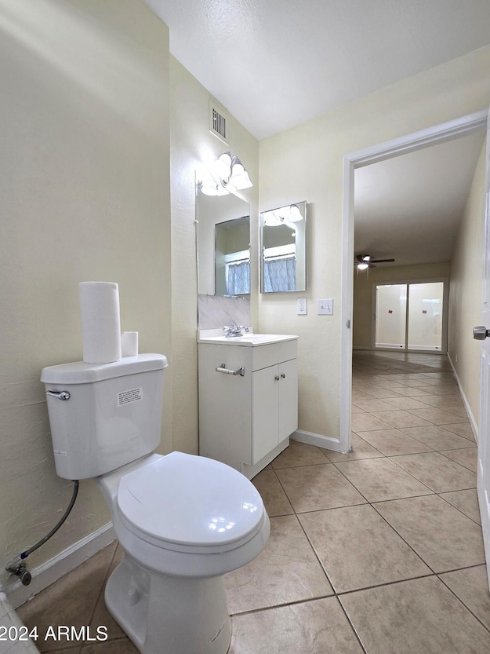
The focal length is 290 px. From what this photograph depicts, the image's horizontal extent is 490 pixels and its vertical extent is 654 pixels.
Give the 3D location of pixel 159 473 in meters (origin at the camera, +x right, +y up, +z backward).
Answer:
(-0.26, -0.45, -0.87)

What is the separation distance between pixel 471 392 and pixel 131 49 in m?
3.30

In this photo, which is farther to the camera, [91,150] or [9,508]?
[91,150]

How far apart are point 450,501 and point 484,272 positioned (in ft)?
3.65

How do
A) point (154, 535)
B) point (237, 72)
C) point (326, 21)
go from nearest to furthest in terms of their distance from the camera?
1. point (154, 535)
2. point (326, 21)
3. point (237, 72)

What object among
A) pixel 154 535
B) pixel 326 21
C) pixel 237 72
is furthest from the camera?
pixel 237 72

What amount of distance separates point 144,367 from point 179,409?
614mm

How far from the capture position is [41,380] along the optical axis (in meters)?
0.92

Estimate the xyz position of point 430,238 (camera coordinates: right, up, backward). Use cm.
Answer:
(317, 151, -487)

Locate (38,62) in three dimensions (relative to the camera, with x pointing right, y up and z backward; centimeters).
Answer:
(-67, 85, -93)

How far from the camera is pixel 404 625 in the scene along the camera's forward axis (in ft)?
2.76

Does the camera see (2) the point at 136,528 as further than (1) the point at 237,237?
No

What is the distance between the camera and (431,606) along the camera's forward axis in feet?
2.94

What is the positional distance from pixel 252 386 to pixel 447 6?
75.3 inches

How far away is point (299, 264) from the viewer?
2.02 m

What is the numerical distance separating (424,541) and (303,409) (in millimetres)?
992

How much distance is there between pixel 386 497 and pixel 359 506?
0.18 m

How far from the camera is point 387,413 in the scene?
268 centimetres

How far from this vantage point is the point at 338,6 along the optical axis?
49.6 inches

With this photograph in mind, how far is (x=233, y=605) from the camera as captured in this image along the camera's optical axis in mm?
909

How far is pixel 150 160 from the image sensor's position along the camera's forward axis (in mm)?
1312

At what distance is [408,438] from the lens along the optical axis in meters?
2.12
